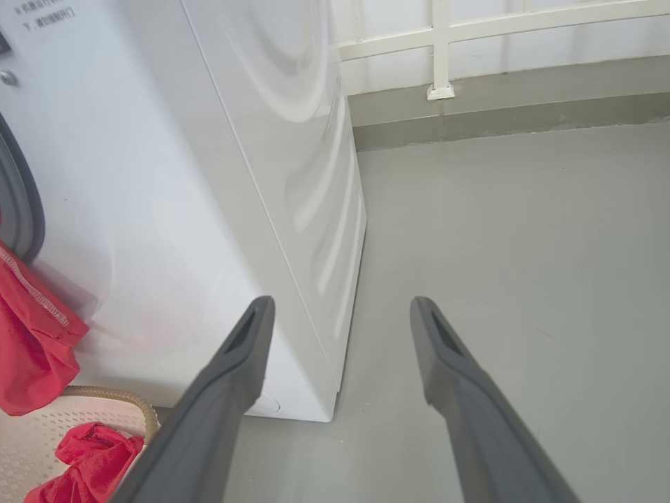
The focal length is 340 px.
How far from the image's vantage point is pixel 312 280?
1.094ft

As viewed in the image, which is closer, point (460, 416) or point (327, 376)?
point (460, 416)

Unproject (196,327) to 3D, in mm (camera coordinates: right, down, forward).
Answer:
(-113, 63, 277)

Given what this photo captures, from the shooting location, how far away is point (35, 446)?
1.357ft

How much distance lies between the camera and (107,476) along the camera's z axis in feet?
1.146

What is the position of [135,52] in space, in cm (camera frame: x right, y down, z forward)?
(-8.4, -8.4, 13.8)

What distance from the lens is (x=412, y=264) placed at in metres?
0.564

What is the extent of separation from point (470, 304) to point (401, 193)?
30.0cm

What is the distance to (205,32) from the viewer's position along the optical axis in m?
0.179

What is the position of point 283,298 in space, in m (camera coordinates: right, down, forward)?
(-0.040, 0.038, 0.272)

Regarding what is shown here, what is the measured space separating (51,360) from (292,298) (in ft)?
0.845

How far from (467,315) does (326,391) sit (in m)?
0.234

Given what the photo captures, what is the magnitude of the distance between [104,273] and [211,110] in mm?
162

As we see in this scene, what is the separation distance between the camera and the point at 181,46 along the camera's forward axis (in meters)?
0.161

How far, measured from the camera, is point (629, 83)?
0.727 m

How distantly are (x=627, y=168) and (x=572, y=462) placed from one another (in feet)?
1.928

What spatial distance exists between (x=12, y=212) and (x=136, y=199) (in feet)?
0.442

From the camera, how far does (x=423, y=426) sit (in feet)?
1.254

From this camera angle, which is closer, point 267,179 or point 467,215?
point 267,179

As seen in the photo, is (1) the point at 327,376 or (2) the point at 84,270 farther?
(1) the point at 327,376

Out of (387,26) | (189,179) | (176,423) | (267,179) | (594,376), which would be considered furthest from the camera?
(387,26)

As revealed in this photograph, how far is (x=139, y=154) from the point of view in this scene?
0.555 feet

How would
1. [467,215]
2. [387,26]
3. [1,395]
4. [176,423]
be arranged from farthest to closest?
1. [387,26]
2. [467,215]
3. [1,395]
4. [176,423]
